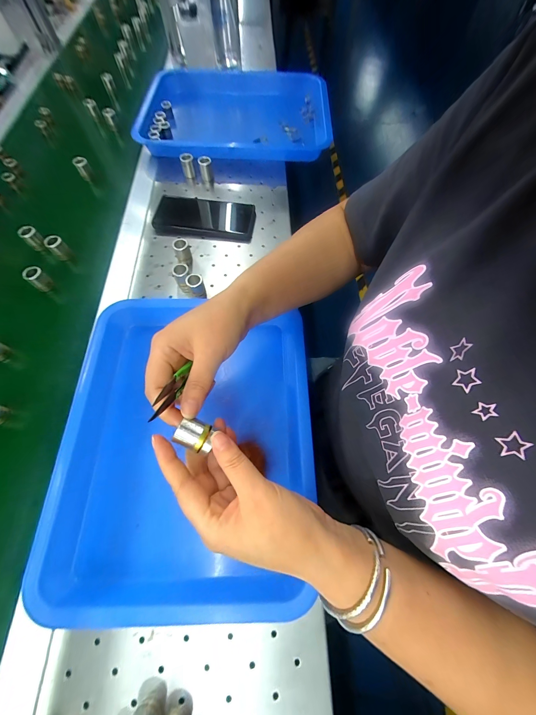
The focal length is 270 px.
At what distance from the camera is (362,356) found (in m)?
0.24

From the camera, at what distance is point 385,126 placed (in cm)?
209.0

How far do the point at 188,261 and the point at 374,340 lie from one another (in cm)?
31.7

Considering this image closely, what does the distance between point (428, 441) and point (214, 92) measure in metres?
0.85

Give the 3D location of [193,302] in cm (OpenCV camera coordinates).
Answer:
(-9.8, -7.3, 35.6)

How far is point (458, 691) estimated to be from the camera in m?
0.17

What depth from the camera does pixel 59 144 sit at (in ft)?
2.10

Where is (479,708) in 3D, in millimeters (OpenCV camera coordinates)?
(131, 217, 167)

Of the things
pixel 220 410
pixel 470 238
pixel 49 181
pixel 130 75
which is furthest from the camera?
pixel 130 75

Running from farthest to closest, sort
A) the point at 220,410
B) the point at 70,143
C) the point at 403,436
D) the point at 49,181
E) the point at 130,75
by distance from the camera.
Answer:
the point at 130,75, the point at 70,143, the point at 49,181, the point at 220,410, the point at 403,436

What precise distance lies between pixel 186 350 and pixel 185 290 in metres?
0.22

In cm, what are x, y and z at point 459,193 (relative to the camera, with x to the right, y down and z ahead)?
(13.0, -11.1, 18.3)

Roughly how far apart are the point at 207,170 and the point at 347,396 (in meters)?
0.49

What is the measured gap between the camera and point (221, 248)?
43.8 cm

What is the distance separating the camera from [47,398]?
1.179 ft

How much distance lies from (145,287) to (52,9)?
1605 millimetres

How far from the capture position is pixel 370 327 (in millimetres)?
235

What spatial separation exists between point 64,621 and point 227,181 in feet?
2.07

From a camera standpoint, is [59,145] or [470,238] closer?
[470,238]

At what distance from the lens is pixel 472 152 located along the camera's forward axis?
174 millimetres

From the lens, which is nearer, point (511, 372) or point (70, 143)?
point (511, 372)

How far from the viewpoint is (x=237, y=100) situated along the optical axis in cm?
63.6

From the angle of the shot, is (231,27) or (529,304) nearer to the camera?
(529,304)
